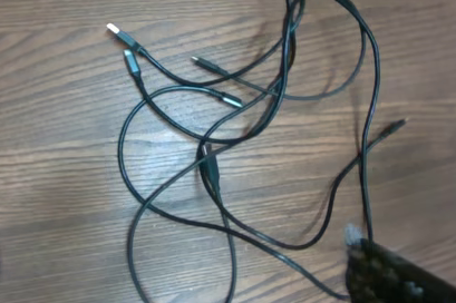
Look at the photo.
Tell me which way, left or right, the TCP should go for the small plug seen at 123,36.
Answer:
Left for the small plug seen at 123,36.
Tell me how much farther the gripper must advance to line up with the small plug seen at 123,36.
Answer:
About 31.4 centimetres.
